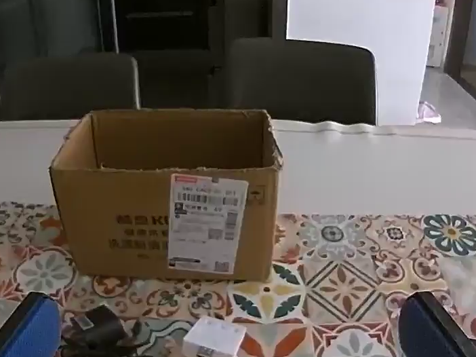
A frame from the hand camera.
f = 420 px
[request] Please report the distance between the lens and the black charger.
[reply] 0.38 m
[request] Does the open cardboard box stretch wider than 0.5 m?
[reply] nope
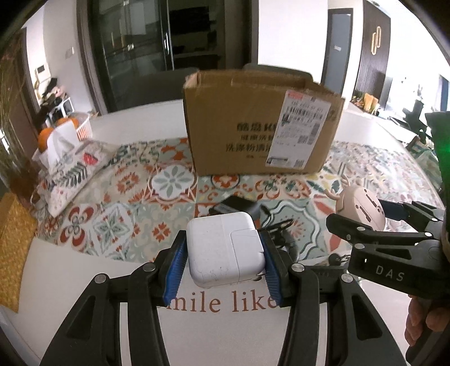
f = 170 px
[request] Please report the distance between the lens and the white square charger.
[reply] 0.10 m
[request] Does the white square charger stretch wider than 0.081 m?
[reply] nope
